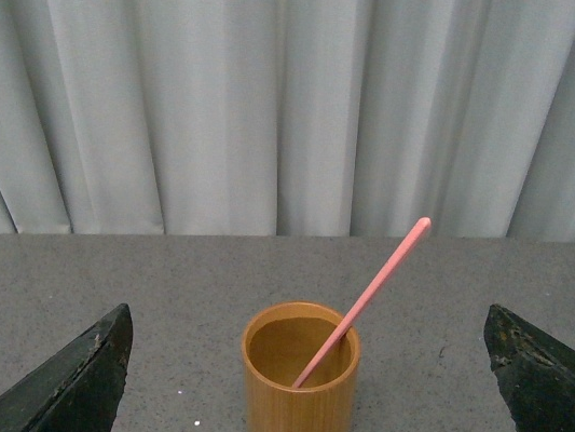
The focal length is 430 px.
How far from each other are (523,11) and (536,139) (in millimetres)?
170

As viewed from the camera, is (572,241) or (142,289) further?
(572,241)

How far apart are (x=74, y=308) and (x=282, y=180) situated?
0.330 meters

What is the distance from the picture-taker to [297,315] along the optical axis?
33.1cm

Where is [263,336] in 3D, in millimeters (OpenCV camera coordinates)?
(-18, 91, 322)

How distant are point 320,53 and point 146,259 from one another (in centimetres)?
35.6

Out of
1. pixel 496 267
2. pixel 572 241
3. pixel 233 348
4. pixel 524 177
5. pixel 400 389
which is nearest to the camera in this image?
pixel 400 389

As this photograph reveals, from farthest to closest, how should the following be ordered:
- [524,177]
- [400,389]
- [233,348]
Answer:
[524,177], [233,348], [400,389]

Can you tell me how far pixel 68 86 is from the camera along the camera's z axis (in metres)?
0.504

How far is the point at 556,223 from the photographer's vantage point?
0.689 metres

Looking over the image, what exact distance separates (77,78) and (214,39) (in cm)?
17.2

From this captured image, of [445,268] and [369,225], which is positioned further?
[369,225]

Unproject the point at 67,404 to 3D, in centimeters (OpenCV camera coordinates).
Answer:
(-3.8, 3.2, 7.1)

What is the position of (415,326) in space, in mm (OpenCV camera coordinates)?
(144, 125, 491)

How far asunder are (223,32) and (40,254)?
0.391 meters

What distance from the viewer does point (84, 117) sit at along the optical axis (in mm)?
526

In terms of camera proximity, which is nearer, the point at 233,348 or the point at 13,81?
the point at 233,348

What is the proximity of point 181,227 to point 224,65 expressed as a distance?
10.26 inches

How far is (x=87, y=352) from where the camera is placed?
78mm

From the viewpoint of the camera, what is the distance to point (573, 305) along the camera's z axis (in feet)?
1.755

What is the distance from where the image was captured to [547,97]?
0.574 m

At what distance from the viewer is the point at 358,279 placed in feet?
1.847

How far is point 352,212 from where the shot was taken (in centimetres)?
67.6
